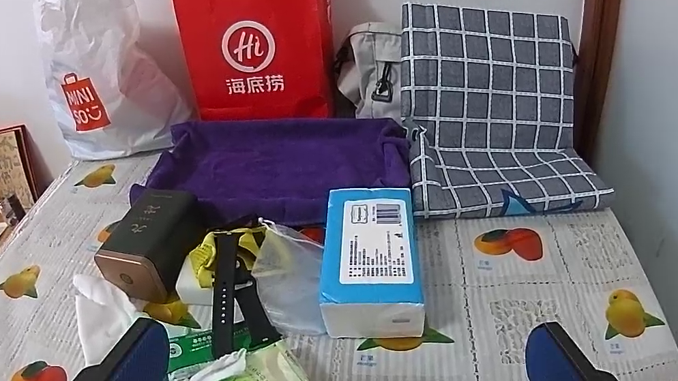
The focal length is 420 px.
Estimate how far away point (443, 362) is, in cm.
35.0
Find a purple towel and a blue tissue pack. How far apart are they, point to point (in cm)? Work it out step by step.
Purple towel: at (276, 171), depth ~ 59.9 cm
Blue tissue pack: at (371, 281), depth ~ 35.7 cm
Offset across the image ~ 16.7 cm
Depth offset = 59.9 - 35.7 = 24.2 cm
Total distance = sqrt(offset across the image**2 + depth offset**2) = sqrt(16.7**2 + 24.2**2) = 29.4 cm
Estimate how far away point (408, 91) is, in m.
0.560
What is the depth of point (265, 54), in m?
0.611
